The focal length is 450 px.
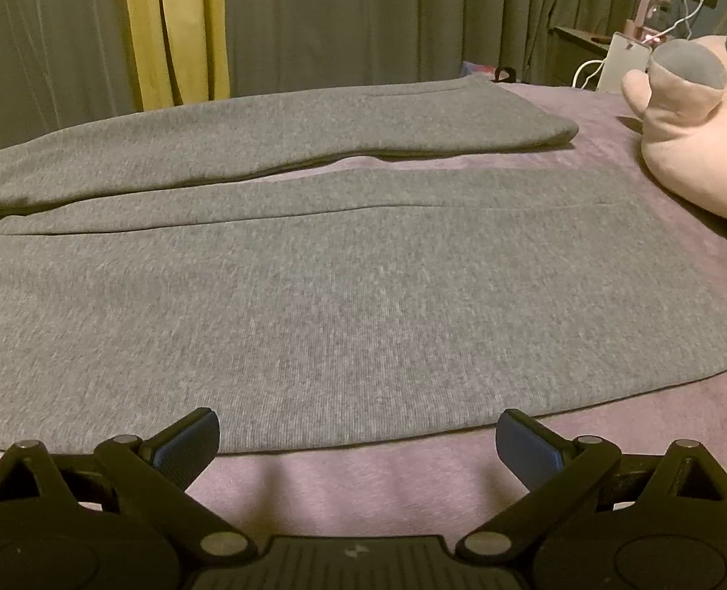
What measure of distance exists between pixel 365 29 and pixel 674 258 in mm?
1068

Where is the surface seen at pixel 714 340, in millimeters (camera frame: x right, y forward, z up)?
(257, 250, -31)

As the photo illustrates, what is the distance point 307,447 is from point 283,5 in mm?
1154

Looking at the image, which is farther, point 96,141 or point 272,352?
point 96,141

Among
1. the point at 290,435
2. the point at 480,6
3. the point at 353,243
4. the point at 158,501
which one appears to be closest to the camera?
the point at 158,501

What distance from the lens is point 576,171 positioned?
415 millimetres

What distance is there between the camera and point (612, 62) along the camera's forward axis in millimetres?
918

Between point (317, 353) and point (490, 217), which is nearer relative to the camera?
point (317, 353)

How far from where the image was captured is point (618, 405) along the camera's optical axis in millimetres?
218

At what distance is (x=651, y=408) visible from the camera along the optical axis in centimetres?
21.5

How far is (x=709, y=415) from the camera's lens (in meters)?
0.208

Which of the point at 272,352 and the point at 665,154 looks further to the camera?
the point at 665,154

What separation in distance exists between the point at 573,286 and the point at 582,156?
259 millimetres

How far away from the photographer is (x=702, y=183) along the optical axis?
33.4cm

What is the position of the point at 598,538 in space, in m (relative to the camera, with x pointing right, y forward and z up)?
(0.036, 0.054, -0.037)

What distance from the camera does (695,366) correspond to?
0.235 m

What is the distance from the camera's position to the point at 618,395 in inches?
8.70

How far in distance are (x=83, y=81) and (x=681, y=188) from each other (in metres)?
1.291

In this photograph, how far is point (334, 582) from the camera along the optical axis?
0.049m

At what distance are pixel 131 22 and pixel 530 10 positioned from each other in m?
1.141

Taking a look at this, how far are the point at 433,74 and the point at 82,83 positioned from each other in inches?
39.36

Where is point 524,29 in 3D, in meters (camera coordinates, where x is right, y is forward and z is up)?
(0.502, 1.143, 0.832)

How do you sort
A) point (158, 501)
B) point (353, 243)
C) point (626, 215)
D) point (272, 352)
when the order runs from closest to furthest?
1. point (158, 501)
2. point (272, 352)
3. point (353, 243)
4. point (626, 215)
